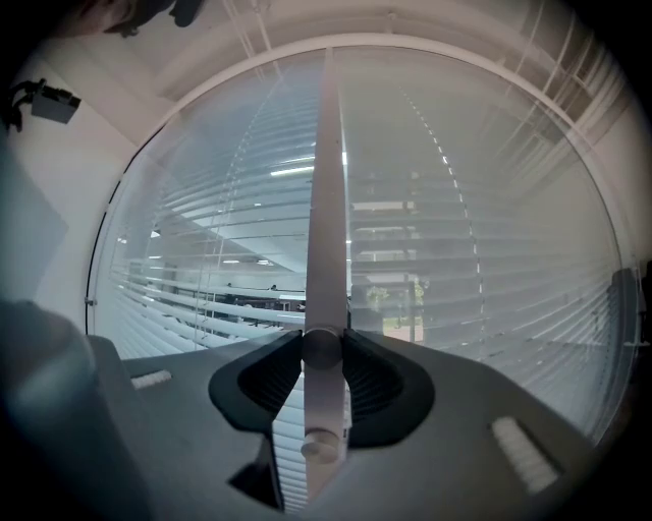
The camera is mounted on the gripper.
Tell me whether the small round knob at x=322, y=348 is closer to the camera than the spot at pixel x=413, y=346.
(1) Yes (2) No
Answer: 2
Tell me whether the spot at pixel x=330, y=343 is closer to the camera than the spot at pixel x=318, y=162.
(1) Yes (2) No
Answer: 1
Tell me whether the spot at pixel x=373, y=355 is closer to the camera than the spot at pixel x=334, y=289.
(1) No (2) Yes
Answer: 2
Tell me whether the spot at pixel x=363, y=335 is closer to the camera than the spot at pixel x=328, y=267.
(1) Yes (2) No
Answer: 1
